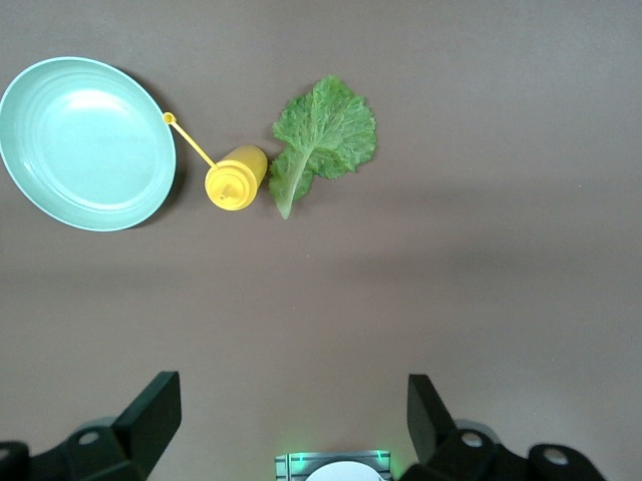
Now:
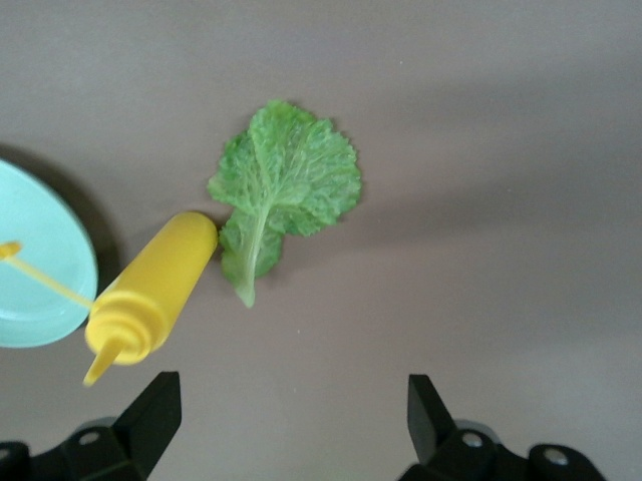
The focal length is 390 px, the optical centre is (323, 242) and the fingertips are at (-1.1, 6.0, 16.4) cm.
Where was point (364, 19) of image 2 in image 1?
[396, 38]
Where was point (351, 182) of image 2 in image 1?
[369, 143]
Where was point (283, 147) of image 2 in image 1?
[329, 110]
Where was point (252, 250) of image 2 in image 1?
[295, 176]
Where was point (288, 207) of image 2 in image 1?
[323, 153]
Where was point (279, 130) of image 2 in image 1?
[329, 97]
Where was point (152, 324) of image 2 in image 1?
[251, 183]
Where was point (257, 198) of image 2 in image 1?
[305, 141]
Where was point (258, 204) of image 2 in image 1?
[305, 145]
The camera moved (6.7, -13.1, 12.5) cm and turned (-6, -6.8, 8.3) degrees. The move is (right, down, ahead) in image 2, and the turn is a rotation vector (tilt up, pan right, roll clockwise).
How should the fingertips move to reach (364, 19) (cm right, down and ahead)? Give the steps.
Match in image 1: (396, 38)
Lens distortion: small
Corrected for the turn = (396, 38) rotated by (6, 6.8, -8.3) degrees = (415, -37)
Shift in y = -37 − 19 = -56 px
Pixels from centre = -37 − 242 = -279 px
Depth = (focal length × move down − pixels from centre × move ahead) ÷ shift = (390 × (-13.1) − (-279) × 12.5) ÷ (-56) = (-5109 − (-3487.5)) ÷ (-56) = -1621.5 ÷ (-56) = 29.0 cm
Right of the camera ≈ 3.1 cm
Down from the camera ≈ -16.8 cm
Offset = (right, down, depth) − fingertips = (3.1, -16.8, 29.0) − (-1.1, 6.0, 16.4) = (4.2, -22.8, 12.6) cm
Between the fingers? no
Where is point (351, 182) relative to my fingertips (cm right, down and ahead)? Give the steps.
Match in image 1: (369, 143)
Lens distortion: small
Corrected for the turn = (369, 143) rotated by (6, 6.8, -8.3) degrees = (400, 86)
Shift in y = 86 − 182 = -96 px
Pixels from centre = 86 − 242 = -156 px
Depth = (focal length × move down − pixels from centre × move ahead) ÷ shift = (390 × (-13.1) − (-156) × 12.5) ÷ (-96) = (-5109 − (-1950)) ÷ (-96) = -3159 ÷ (-96) = 32.9 cm
Right of the camera = (x − centre x) × depth ÷ focal length = (351 − 323) × 32.9 ÷ 390 = 2.4 cm
Down from the camera = (y − centre y) × depth ÷ focal length = (182 − 242) × 32.9 ÷ 390 = -5.1 cm
Offset = (right, down, depth) − fingertips = (2.4, -5.1, 32.9) − (-1.1, 6.0, 16.4) = (3.5, -11.1, 16.5) cm
Between the fingers? no
